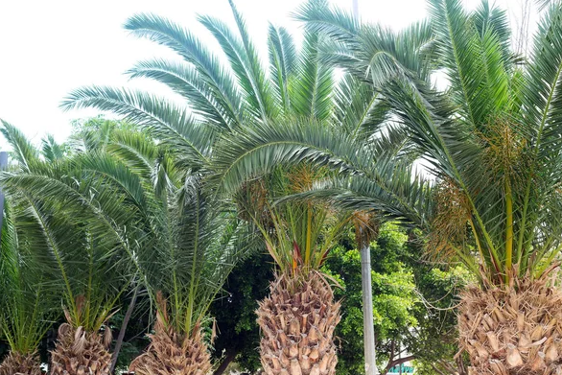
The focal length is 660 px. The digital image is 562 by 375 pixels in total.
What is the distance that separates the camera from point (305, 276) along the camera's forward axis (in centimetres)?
988

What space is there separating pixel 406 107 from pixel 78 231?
23.9 ft

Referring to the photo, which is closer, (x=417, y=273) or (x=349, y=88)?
(x=349, y=88)

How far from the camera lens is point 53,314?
50.1 feet

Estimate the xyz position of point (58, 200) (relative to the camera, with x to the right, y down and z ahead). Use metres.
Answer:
(-3.57, 0.22, 10.64)

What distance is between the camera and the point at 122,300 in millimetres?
16658

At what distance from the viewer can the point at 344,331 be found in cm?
1733

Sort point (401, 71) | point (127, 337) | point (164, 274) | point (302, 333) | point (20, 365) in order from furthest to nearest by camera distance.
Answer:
1. point (127, 337)
2. point (20, 365)
3. point (164, 274)
4. point (302, 333)
5. point (401, 71)

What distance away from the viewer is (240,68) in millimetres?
10835

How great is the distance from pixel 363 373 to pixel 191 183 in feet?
34.0

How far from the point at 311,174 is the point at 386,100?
214 cm

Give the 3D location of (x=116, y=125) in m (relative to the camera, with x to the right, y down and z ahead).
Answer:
(-4.78, -1.81, 19.23)

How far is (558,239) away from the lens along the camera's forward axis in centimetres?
755

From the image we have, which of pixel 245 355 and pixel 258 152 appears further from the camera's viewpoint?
pixel 245 355

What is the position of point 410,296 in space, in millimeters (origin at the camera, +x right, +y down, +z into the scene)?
(3695, 3108, 18830)

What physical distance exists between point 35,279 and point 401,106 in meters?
8.70

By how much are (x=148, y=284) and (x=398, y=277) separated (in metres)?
9.02

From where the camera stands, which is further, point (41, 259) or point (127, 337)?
point (127, 337)

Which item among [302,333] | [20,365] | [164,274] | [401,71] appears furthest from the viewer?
[20,365]

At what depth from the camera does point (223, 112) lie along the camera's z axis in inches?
421

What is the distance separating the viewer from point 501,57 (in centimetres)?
811

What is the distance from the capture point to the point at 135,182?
1168 cm

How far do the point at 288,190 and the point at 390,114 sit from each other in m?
1.84
